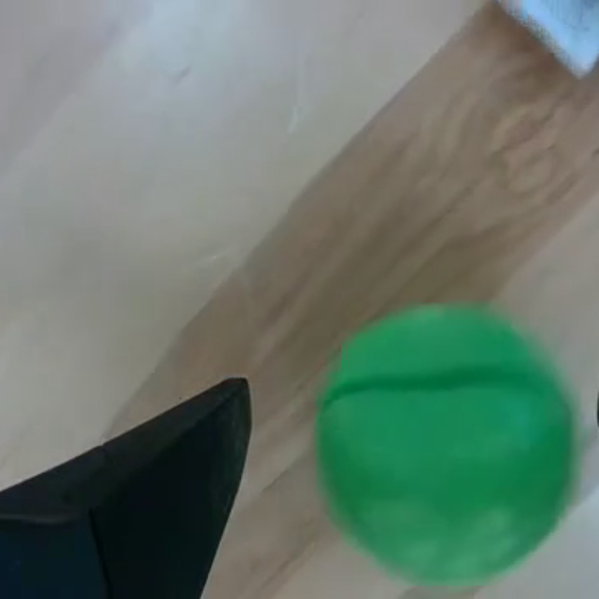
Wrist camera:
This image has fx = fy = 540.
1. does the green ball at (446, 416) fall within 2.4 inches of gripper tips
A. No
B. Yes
B.
